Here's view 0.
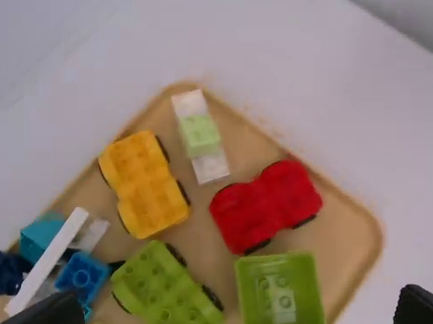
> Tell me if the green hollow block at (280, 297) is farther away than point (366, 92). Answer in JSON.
{"result": false}
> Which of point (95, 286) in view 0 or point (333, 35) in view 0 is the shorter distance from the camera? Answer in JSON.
{"result": "point (95, 286) in view 0"}
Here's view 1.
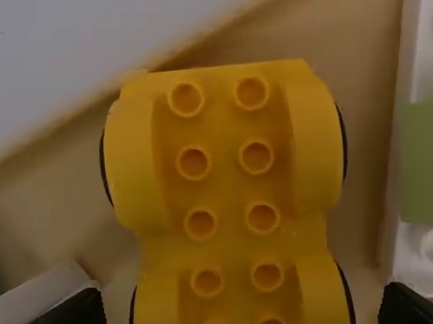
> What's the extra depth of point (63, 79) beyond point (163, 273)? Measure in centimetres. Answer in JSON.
{"result_cm": 2.7}
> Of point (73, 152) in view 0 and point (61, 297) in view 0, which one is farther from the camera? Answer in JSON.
{"result": "point (73, 152) in view 0"}
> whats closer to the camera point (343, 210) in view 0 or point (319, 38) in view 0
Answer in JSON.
{"result": "point (343, 210) in view 0"}
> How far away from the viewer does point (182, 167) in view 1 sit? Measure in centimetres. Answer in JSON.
{"result_cm": 8.4}
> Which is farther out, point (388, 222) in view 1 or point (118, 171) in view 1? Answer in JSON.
{"result": "point (388, 222) in view 1"}
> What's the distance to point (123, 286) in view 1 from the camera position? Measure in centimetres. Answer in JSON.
{"result_cm": 11.6}
